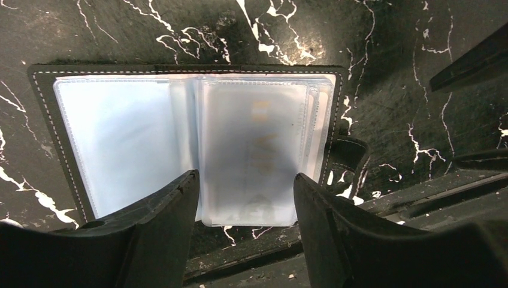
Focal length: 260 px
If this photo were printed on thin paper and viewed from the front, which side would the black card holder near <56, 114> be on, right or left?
Left.
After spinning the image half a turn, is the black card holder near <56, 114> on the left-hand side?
No.
